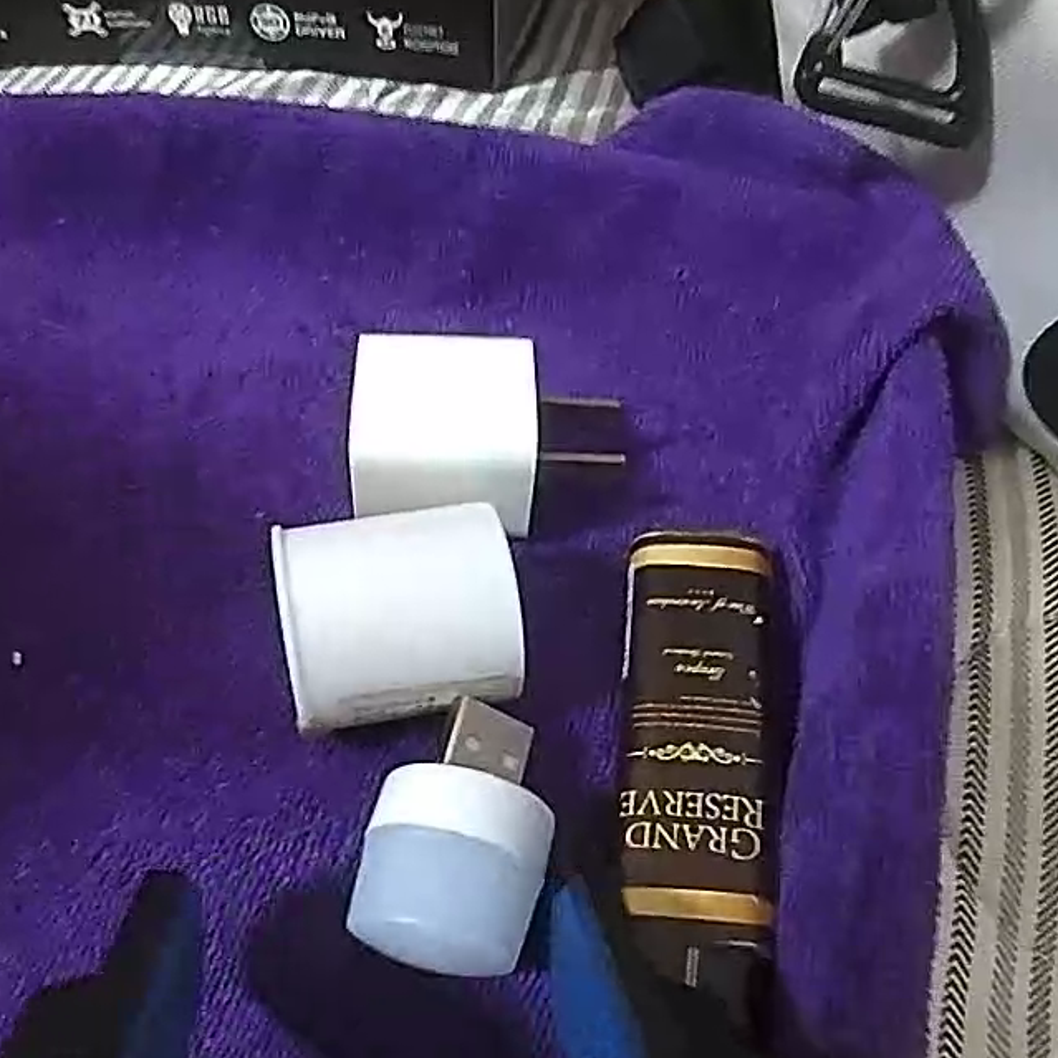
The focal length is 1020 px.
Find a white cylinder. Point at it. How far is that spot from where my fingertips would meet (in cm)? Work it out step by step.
Where the fingertips would meet: at (387, 921), depth ≈ 12.9 cm
White cylinder: at (396, 615), depth ≈ 13.2 cm
Forward = object depth - fingertip depth = 13.2 - 12.9 = 0.3 cm
Right of the fingertips ≈ 0.1 cm
Down from the fingertips ≈ -4.0 cm
Total distance = √(forward² + right² + down²) = √(0.3² + 0.1² + (-4.0)²) = 4.0 cm
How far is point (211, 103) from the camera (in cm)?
19.0
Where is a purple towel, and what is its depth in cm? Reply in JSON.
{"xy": [60, 378], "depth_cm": 19.5}
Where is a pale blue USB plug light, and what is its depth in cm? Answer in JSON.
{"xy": [454, 858], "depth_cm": 11.9}
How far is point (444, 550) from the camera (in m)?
0.133
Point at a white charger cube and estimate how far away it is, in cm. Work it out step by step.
Location: (449, 428)
Opposite edges: (348, 424), (541, 438)
Apparent span = √((541 - 348)² + (438 - 424)²) = 194 px
Real span ≈ 2.9 cm
Distance = focal length · real span / apparent span = 1020 · 2.9 / 194 = 15.2 cm
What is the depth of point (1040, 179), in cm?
12.8
